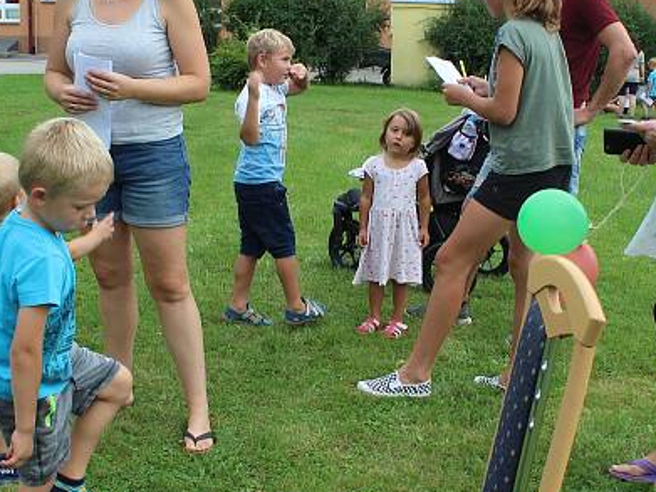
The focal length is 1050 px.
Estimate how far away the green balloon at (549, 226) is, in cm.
283.8
